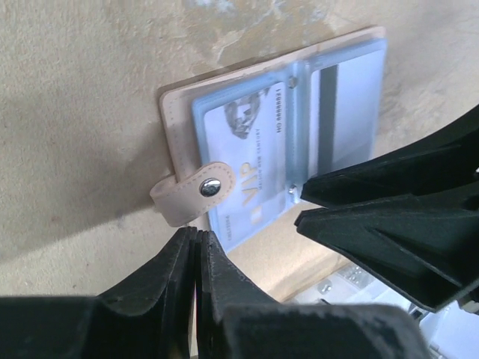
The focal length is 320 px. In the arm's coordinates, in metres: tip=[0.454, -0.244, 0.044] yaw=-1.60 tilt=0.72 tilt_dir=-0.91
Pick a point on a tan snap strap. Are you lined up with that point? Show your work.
Tan snap strap: pixel (194, 193)
Going straight down, the gripper lands at: (169, 210)
Gap right in the image ≈ 0.001 m
Gap up in the image ≈ 0.019 m
Image right, in the arm's axes = (cos(yaw), sin(yaw)) = (cos(-1.60), sin(-1.60)) = (-0.029, -1.000)
Image up, in the arm's axes = (-sin(yaw), cos(yaw)) = (1.000, -0.029)
Move = gap right · image right + gap up · image up = 0.001 · (-0.029, -1.000) + 0.019 · (1.000, -0.029) = (0.019, -0.002) m
Goal = tip + move = (0.454, -0.244) + (0.019, -0.002) = (0.473, -0.246) m
Length of the move = √(0.019² + (-0.002)²) = 0.019 m
Lined up (within 0.02 m)? 0.019 < 0.02, so yes
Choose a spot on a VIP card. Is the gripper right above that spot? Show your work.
VIP card: pixel (243, 157)
Going straight down, the gripper lands at: (169, 210)
Gap right in the image ≈ 0.038 m
Gap up in the image ≈ 0.025 m
Image right, in the arm's axes = (cos(yaw), sin(yaw)) = (cos(-1.60), sin(-1.60)) = (-0.029, -1.000)
Image up, in the arm's axes = (-sin(yaw), cos(yaw)) = (1.000, -0.029)
Move = gap right · image right + gap up · image up = 0.038 · (-0.029, -1.000) + 0.025 · (1.000, -0.029) = (0.024, -0.039) m
Goal = tip + move = (0.454, -0.244) + (0.024, -0.039) = (0.478, -0.283) m
Length of the move = √(0.024² + (-0.039)²) = 0.046 m
Lined up (within 0.02 m)? 0.046 ≥ 0.02, so no
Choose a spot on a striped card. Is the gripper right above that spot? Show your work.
Striped card: pixel (351, 98)
Going straight down, the gripper lands at: (169, 210)
Gap right in the image ≈ 0.114 m
Gap up in the image ≈ 0.051 m
Image right, in the arm's axes = (cos(yaw), sin(yaw)) = (cos(-1.60), sin(-1.60)) = (-0.029, -1.000)
Image up, in the arm's axes = (-sin(yaw), cos(yaw)) = (1.000, -0.029)
Move = gap right · image right + gap up · image up = 0.114 · (-0.029, -1.000) + 0.051 · (1.000, -0.029) = (0.048, -0.115) m
Goal = tip + move = (0.454, -0.244) + (0.048, -0.115) = (0.502, -0.359) m
Length of the move = √(0.048² + (-0.115)²) = 0.125 m
Lined up (within 0.02 m)? 0.125 ≥ 0.02, so no
